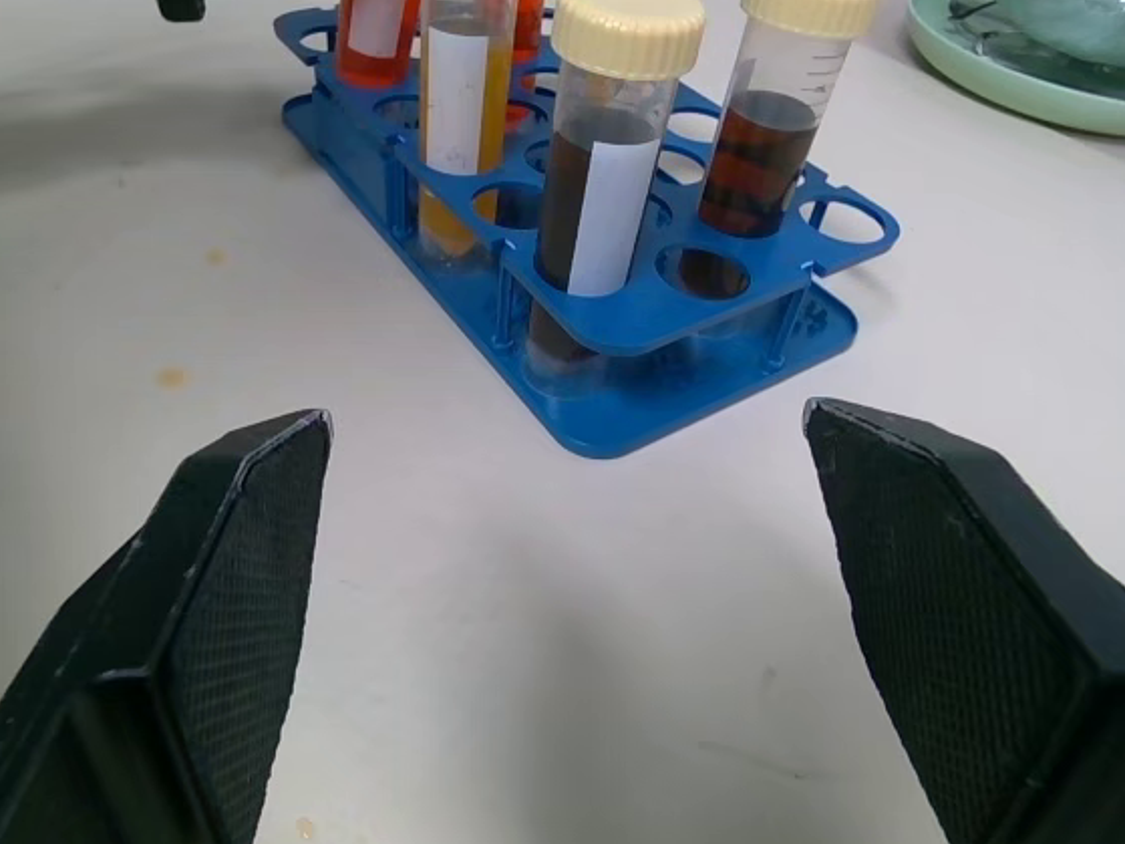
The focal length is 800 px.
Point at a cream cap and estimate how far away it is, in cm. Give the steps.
Position in the image: (622, 25)
Opposite edges: (557, 15), (702, 39)
Size in the image = √((702 - 557)² + (39 - 15)²) = 147 px
True size ≈ 3.4 cm
Depth = focal length × true size / size in the image = 800 × 3.4 / 147 = 18.5 cm
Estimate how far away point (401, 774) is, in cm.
16.5
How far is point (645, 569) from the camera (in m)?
0.207
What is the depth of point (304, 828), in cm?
15.6
